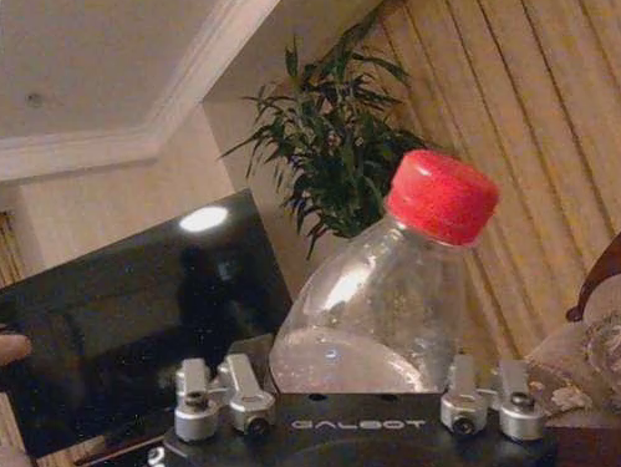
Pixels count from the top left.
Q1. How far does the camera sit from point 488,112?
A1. 2.37 m

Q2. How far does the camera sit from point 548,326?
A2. 2.38 m

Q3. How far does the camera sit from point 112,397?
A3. 2.62 m

